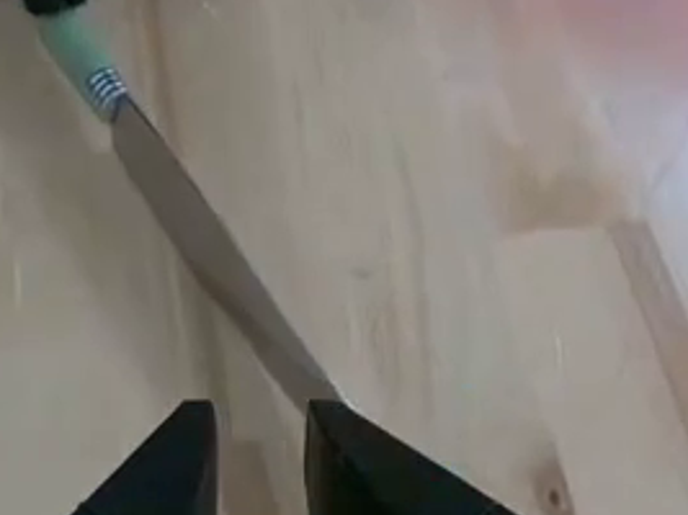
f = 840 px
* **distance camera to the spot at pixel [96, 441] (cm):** 17.2
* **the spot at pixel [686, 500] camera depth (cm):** 19.8
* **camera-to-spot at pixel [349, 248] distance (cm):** 21.0
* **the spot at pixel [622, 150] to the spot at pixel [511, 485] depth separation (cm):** 5.5
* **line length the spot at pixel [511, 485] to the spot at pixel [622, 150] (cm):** 10.3
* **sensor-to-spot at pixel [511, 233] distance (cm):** 22.3
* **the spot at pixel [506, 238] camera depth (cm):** 22.2
